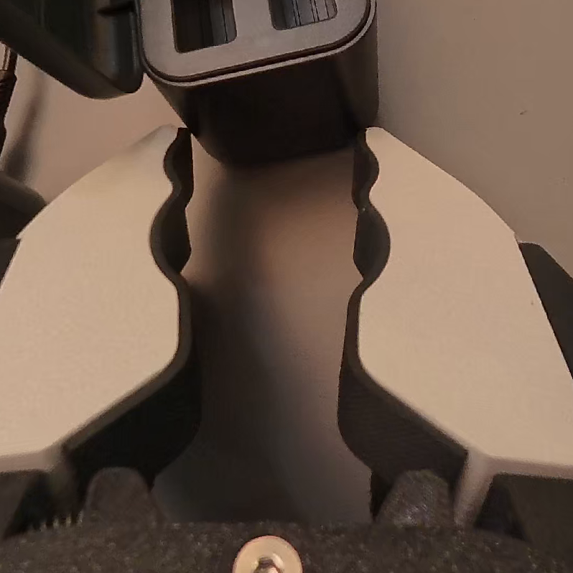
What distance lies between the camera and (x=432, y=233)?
0.095 meters

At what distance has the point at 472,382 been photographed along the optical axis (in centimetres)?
7.4

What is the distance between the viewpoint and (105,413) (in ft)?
0.227

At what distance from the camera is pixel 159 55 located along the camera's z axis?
10.5 cm

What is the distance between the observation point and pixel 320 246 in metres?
0.147

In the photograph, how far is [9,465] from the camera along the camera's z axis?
0.213 feet

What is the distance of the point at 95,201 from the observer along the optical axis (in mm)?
98
